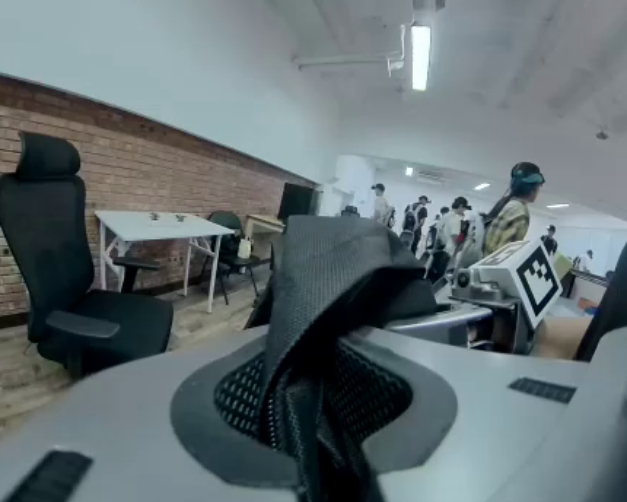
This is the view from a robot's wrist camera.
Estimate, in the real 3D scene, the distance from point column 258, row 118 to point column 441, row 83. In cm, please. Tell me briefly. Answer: The straight-line distance between point column 258, row 118 and point column 441, row 83 is 268 cm.
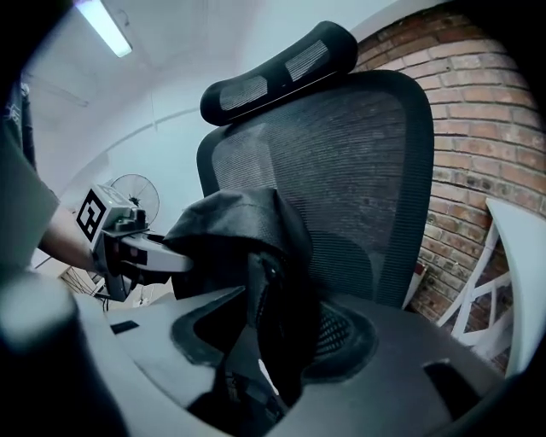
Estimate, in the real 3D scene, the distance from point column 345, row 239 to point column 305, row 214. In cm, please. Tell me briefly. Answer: The straight-line distance between point column 345, row 239 and point column 305, row 214 is 8 cm.
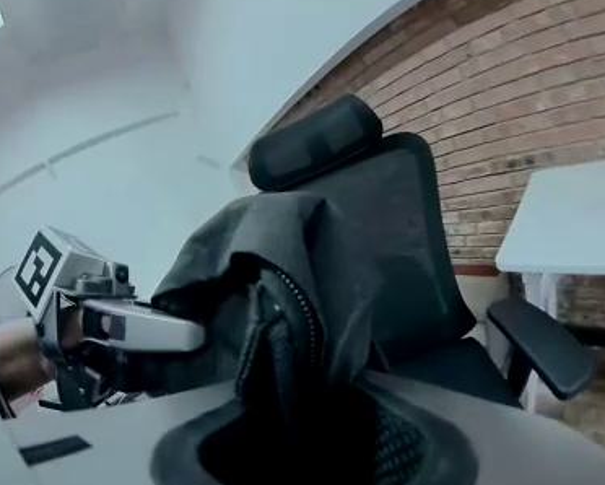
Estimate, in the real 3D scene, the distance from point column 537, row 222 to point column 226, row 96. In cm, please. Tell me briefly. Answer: The straight-line distance between point column 537, row 222 and point column 226, row 96 is 192 cm.
